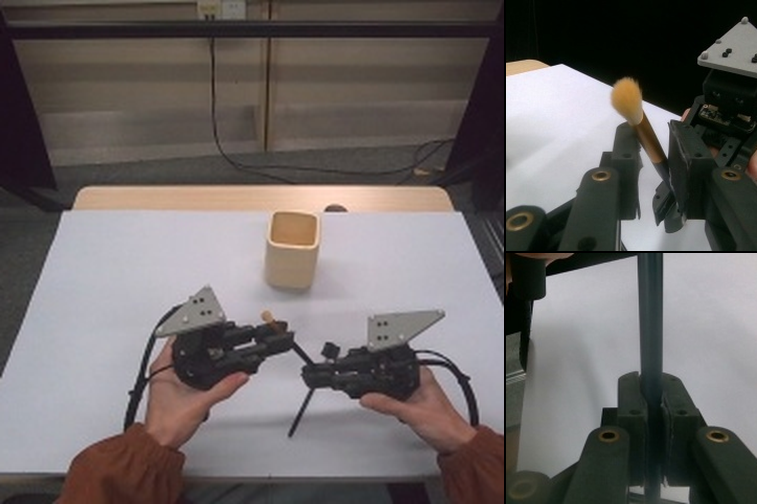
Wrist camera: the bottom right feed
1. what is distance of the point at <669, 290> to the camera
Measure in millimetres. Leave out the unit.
368
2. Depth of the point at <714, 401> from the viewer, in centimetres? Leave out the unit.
21.3
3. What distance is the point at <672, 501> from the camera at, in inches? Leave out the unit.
6.3
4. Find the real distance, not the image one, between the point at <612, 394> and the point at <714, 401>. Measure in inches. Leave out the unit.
3.4
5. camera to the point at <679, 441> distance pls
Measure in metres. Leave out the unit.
0.076
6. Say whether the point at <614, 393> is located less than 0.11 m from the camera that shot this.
no
